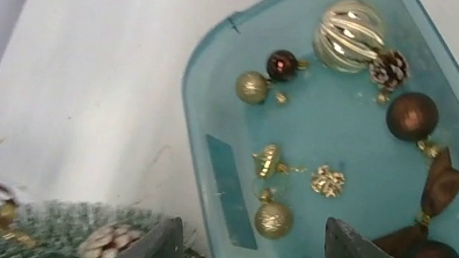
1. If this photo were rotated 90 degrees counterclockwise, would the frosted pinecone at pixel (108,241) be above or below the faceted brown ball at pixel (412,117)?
below
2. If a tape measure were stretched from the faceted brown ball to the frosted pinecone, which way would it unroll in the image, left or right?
left
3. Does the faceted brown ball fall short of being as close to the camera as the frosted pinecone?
yes
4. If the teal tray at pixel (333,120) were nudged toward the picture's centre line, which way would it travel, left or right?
left
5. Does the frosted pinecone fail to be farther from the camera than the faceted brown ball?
yes
